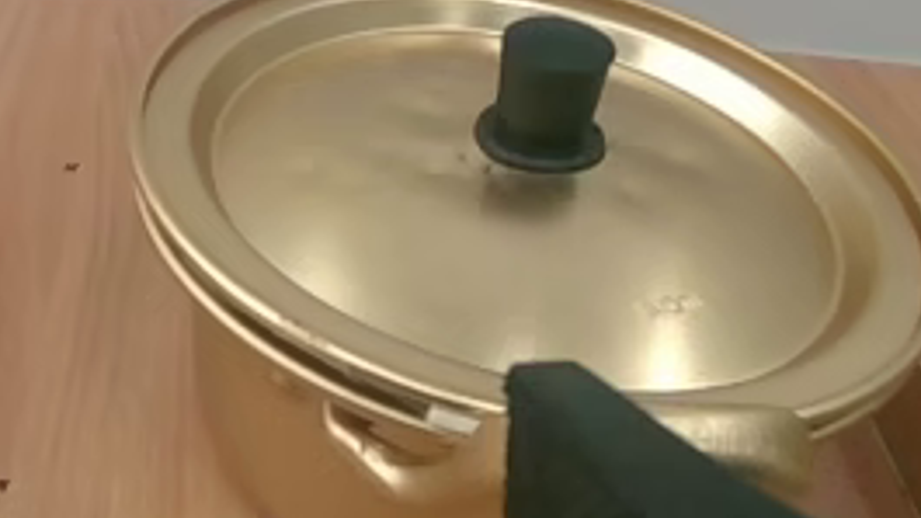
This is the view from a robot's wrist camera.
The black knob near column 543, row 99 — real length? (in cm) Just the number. 3.3
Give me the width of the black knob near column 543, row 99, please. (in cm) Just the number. 2.1
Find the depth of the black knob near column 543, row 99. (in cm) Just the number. 26.9
